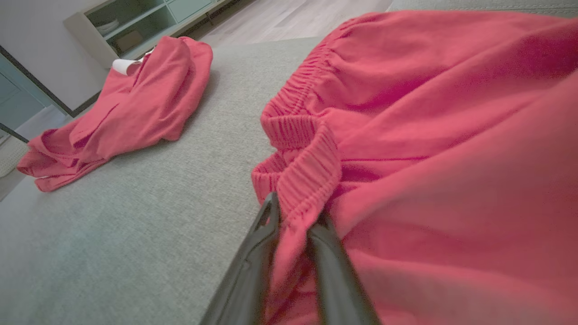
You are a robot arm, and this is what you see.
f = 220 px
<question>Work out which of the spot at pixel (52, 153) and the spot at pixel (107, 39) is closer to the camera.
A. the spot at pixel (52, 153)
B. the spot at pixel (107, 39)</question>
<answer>A</answer>
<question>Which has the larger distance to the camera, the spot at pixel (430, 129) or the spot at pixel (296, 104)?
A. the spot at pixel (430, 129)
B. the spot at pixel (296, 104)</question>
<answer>B</answer>
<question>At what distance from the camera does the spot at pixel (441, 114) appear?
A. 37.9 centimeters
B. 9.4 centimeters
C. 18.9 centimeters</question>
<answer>B</answer>
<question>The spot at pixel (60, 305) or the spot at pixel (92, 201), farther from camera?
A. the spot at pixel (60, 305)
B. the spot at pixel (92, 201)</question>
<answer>B</answer>
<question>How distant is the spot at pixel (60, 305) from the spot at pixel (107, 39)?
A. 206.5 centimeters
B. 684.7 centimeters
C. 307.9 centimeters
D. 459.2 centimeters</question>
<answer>A</answer>
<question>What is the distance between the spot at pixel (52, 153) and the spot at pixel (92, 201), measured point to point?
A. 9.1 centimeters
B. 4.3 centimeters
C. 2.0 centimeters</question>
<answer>A</answer>
